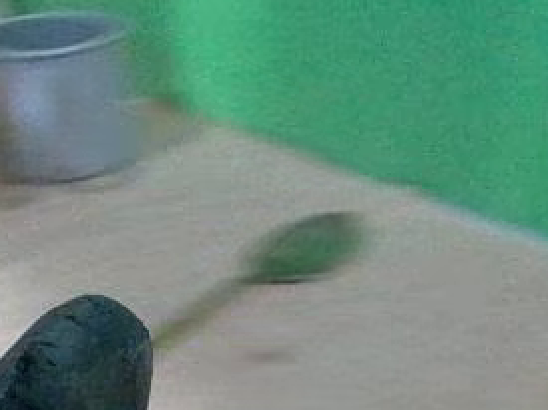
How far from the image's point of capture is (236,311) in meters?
0.34

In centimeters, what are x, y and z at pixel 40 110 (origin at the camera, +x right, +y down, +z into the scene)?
(-11.7, -4.7, 43.3)

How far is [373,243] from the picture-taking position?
385mm

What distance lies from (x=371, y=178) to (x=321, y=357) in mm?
157

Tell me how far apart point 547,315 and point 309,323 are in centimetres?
9.9

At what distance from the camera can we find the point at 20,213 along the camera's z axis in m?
0.43

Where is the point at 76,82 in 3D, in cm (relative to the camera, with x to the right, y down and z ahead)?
(-10.0, -6.2, 43.9)

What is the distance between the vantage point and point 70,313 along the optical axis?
0.09 m

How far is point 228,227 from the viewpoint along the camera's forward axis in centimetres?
40.7

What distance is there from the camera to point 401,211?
0.41 meters

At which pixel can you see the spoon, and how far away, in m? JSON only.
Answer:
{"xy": [270, 259], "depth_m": 0.373}

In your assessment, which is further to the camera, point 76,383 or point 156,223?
point 156,223

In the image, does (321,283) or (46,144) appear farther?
(46,144)

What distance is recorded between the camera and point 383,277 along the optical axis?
35.8cm

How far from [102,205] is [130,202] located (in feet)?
0.05

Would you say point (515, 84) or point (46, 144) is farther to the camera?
point (46, 144)

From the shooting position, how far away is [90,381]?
3.34 inches

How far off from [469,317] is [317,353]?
0.218ft
